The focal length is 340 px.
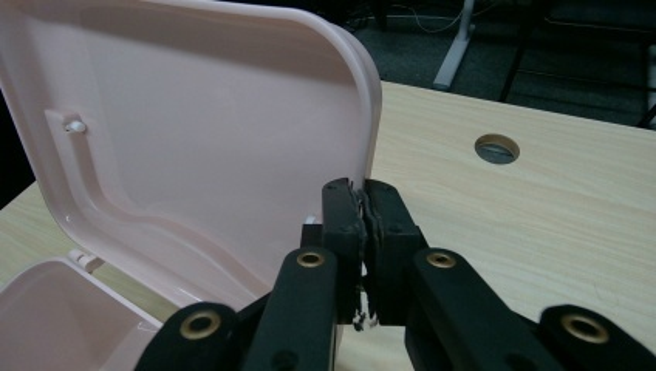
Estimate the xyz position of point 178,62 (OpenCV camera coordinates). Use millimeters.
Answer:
(-71, -59, 161)

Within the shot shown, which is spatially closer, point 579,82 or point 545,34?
point 579,82

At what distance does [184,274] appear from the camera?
200 mm

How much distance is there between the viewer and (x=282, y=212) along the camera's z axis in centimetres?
16.2

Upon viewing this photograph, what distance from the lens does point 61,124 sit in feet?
0.639

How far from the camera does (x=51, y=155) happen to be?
0.203 meters

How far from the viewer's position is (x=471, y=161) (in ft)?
1.269

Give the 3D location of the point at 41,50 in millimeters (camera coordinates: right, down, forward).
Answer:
(-158, -75, 184)

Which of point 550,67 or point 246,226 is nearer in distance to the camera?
point 246,226

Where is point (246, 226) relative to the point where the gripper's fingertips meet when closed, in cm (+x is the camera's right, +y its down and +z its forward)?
(-5.1, 1.3, 6.6)

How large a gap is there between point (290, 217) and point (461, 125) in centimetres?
33.5

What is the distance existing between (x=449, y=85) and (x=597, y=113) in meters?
0.535

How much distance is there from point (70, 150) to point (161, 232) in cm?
7.4

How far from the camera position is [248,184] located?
6.59 inches

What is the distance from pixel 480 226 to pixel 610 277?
112 millimetres

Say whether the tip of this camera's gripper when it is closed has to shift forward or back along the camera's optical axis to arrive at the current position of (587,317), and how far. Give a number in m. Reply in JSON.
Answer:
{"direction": "back", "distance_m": 0.056}

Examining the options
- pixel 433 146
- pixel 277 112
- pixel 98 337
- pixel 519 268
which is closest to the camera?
pixel 277 112

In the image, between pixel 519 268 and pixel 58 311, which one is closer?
pixel 58 311

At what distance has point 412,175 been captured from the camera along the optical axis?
1.264 feet

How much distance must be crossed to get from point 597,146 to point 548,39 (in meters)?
1.463

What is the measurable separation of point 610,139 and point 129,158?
48.1 cm

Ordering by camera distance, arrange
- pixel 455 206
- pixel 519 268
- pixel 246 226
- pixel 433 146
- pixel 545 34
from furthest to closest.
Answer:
pixel 545 34 > pixel 433 146 > pixel 455 206 > pixel 519 268 > pixel 246 226

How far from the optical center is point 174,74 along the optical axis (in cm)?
16.5

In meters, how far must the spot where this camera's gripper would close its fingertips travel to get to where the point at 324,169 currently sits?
0.027

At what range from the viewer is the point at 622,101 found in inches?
48.68

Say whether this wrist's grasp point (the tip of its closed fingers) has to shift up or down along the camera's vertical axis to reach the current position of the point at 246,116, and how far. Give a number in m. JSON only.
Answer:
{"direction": "up", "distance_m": 0.039}

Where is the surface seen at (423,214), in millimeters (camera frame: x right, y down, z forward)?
(102, 29, 354)
